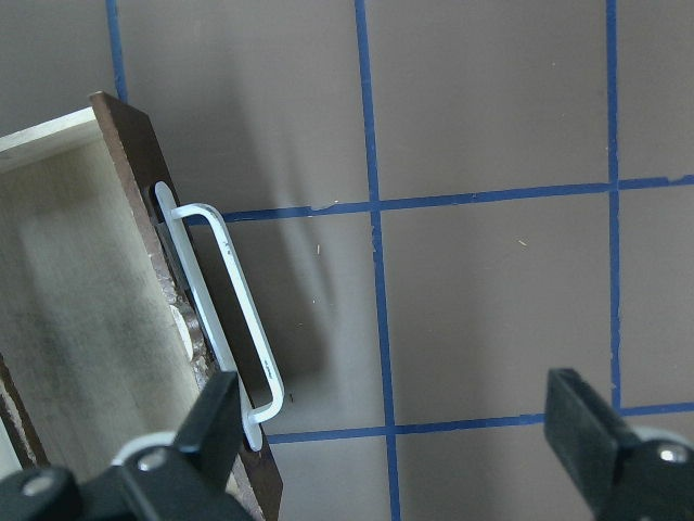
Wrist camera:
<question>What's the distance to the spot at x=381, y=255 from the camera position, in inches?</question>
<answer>Depth: 19.9 in.</answer>
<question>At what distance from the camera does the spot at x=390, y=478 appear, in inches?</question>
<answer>About 21.1 in.</answer>
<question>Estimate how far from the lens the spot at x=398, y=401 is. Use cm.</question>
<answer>I'd estimate 52.5 cm.</answer>
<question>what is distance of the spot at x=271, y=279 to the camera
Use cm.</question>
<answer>About 50.9 cm from the camera.</answer>
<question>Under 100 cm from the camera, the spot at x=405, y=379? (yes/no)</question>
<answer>yes</answer>
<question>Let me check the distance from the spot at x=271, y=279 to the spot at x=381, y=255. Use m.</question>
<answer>That's roughly 0.112 m.</answer>
